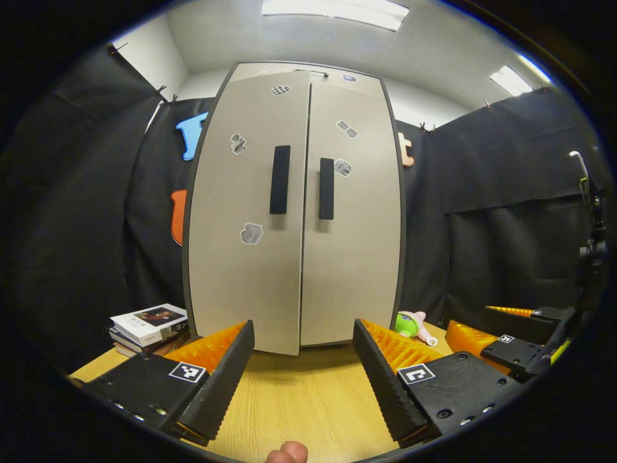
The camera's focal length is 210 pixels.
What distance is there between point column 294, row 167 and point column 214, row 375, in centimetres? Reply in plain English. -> The real-world distance between point column 294, row 167 and point column 214, row 375 is approximately 38.3 cm.
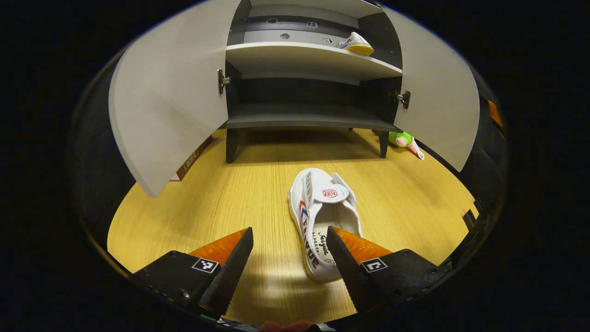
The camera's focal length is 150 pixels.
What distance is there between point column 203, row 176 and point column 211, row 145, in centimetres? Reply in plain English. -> The real-world distance between point column 203, row 176 and point column 211, row 145 is approximately 17.3 cm.
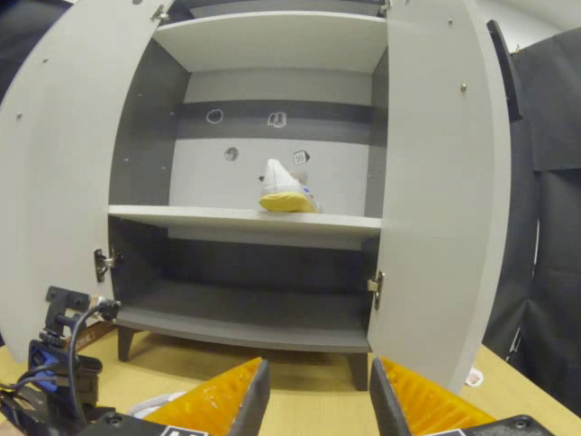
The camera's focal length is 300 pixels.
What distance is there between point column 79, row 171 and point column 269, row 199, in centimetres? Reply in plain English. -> The real-world distance between point column 79, row 171 and point column 269, row 199 is approximately 30.9 cm.
